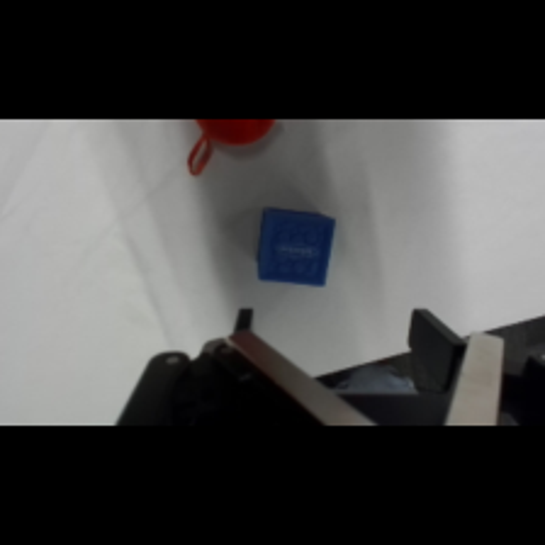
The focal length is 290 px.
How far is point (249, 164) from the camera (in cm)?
25.8
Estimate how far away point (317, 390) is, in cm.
8.1
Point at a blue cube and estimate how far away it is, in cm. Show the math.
Position in the image: (295, 246)
Endpoints: (260, 243), (330, 251)
Apparent size = √((330 − 260)² + (251 − 243)²) = 70 px
True size ≈ 5.5 cm
Distance from the camera = focal length × true size ÷ apparent size = 290 × 5.5 ÷ 70 = 22.8 cm
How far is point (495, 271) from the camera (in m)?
0.296
